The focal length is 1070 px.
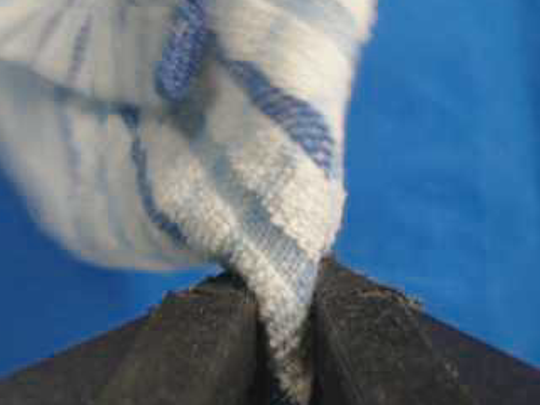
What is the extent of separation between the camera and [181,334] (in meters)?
0.12

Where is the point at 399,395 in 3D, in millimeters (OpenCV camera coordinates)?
(12, 18, 100)

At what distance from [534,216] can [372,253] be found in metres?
0.06

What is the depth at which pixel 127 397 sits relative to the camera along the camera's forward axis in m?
0.10

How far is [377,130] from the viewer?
0.36 m

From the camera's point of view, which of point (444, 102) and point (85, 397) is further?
point (444, 102)

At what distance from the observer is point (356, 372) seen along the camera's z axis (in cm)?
10.6

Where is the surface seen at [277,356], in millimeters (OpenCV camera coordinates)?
(1, 19, 132)

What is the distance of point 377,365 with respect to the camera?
0.11 m

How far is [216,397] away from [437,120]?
0.872ft

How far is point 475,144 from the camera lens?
0.36 m

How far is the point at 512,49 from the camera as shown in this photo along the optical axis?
36.4 centimetres

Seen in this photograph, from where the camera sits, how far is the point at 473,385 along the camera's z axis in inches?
3.98

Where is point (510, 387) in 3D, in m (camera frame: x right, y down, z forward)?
(0.023, 0.017, 0.101)

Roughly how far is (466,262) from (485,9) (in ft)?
0.29

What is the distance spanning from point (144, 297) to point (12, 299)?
4.4cm

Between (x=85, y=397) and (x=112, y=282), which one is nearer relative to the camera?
(x=85, y=397)

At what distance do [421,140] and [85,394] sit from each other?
10.60 inches

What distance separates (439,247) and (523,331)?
0.125ft

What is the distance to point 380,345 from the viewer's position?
0.12 m

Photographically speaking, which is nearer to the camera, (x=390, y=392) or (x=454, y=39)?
(x=390, y=392)
